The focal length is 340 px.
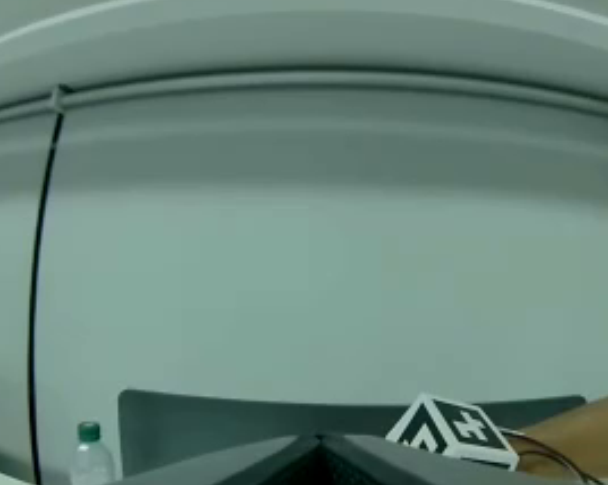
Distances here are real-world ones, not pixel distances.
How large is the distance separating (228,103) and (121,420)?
0.805m

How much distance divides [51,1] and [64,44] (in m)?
0.238

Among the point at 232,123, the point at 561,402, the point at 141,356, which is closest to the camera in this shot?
the point at 561,402

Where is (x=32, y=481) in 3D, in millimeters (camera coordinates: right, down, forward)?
(-860, 733, 761)

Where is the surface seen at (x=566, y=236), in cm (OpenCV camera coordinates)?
(68.3, -2.5, 76.4)

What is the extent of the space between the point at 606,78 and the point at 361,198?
803 millimetres

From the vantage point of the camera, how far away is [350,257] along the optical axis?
2.630 feet

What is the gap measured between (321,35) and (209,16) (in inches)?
10.54

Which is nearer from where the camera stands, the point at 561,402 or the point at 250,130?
the point at 561,402

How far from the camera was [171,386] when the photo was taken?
0.781 meters

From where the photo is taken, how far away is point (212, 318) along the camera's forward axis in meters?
0.803

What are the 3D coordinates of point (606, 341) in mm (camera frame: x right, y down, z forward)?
(806, 250, 705)

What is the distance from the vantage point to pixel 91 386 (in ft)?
2.620

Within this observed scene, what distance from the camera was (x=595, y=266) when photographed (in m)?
0.743

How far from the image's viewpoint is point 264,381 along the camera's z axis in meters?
0.765

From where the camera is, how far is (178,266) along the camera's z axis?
2.739ft

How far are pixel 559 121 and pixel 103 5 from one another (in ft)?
4.343

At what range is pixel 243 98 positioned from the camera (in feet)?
2.974

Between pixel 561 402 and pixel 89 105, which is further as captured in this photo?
pixel 89 105

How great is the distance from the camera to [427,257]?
30.92 inches

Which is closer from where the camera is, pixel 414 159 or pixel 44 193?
pixel 414 159

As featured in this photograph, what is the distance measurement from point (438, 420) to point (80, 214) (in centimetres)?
102.2

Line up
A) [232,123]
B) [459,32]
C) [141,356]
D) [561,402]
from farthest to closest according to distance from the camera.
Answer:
[232,123]
[141,356]
[459,32]
[561,402]
